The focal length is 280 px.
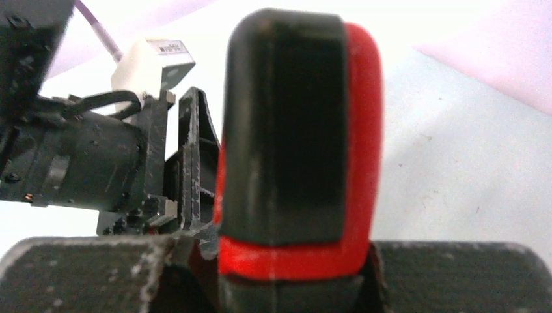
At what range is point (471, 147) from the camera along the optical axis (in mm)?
404

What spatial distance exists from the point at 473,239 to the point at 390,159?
135 millimetres

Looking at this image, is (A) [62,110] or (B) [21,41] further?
(A) [62,110]

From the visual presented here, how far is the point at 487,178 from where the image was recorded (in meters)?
0.375

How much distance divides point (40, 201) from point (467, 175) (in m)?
0.445

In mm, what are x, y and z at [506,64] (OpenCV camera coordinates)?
(367, -150, 447)

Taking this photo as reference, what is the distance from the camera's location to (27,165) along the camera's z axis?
12.6 centimetres

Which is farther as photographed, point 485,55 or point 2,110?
point 485,55

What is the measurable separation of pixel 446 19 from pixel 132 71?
504mm

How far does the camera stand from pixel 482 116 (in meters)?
0.437

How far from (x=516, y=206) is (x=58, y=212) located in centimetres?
57.7

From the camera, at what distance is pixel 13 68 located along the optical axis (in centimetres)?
9.1

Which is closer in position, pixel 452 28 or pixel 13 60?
pixel 13 60

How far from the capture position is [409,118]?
0.434m

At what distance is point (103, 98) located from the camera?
0.493 ft

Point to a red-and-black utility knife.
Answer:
(293, 150)

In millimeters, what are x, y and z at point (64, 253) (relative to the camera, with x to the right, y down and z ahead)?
(-29, 13, 37)

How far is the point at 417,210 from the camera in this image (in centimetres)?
34.9
